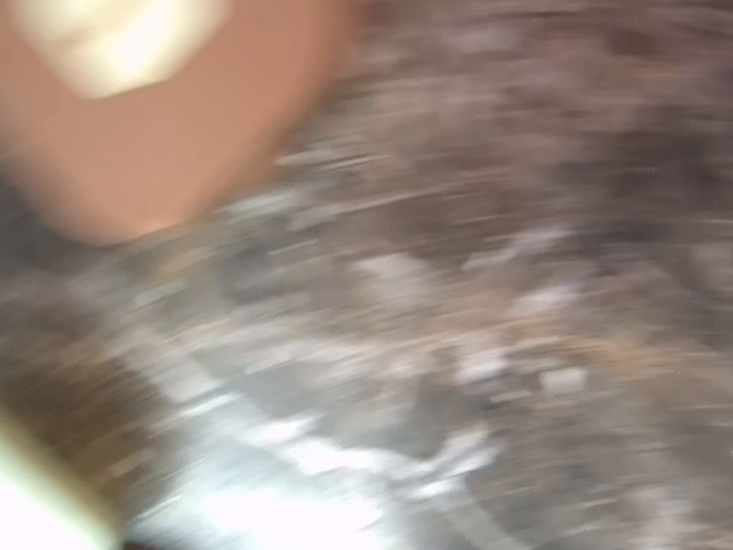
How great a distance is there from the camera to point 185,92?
5.72 inches

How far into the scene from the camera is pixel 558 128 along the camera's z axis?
0.534ft

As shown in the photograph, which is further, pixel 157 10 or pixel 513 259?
pixel 513 259

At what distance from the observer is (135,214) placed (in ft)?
0.492

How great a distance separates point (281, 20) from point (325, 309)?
8.6cm

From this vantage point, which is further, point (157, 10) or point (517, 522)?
point (517, 522)

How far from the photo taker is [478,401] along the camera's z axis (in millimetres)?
172

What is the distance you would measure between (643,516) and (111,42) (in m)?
0.233

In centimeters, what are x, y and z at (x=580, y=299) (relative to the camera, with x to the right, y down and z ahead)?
(7.7, 0.9, 16.6)

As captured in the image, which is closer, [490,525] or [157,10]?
[157,10]

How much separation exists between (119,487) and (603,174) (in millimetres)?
213

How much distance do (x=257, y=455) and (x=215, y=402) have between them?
0.082 ft

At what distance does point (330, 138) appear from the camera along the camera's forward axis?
169mm

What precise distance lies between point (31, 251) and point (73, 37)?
7.7cm

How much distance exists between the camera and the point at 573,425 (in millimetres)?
169

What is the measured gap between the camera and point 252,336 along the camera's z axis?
0.585 feet

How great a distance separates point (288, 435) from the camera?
0.180 meters

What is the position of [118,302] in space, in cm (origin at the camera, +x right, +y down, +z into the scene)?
(-9.2, 1.0, 18.2)

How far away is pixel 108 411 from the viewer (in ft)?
0.610

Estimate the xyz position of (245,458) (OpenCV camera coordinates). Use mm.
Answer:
(-46, 67, 182)

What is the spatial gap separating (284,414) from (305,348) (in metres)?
0.026
